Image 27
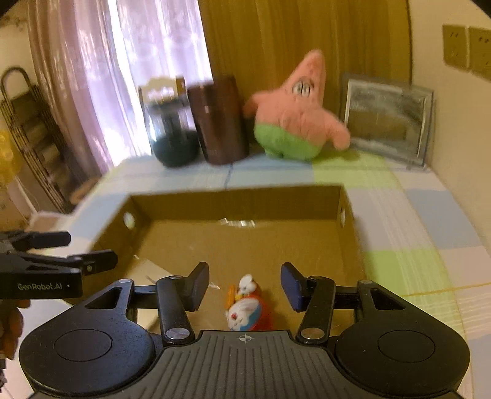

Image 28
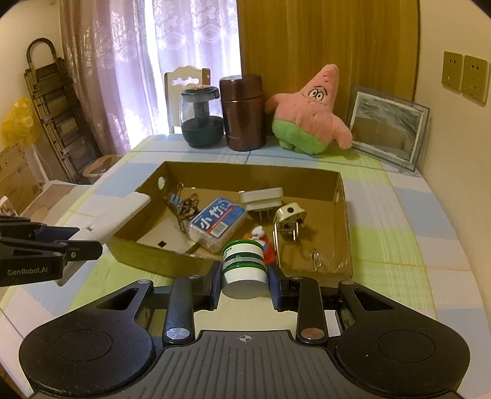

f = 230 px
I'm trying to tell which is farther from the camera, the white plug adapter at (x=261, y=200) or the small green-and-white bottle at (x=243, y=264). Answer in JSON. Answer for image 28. {"estimate": "white plug adapter"}
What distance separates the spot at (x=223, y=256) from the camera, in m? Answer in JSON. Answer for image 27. {"estimate_m": 0.313}
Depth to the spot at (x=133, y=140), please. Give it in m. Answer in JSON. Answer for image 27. {"estimate_m": 1.528}
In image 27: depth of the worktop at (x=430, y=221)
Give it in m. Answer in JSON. {"estimate_m": 0.290}
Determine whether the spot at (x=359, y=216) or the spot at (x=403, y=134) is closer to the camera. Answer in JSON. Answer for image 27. {"estimate": "spot at (x=359, y=216)"}
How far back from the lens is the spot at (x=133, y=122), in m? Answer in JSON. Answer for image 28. {"estimate_m": 1.651}
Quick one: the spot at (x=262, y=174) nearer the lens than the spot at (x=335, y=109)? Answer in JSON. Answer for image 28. {"estimate": true}
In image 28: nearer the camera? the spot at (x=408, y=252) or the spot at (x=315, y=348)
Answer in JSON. {"estimate": "spot at (x=315, y=348)"}
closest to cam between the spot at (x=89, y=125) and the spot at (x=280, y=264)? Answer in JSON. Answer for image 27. {"estimate": "spot at (x=280, y=264)"}
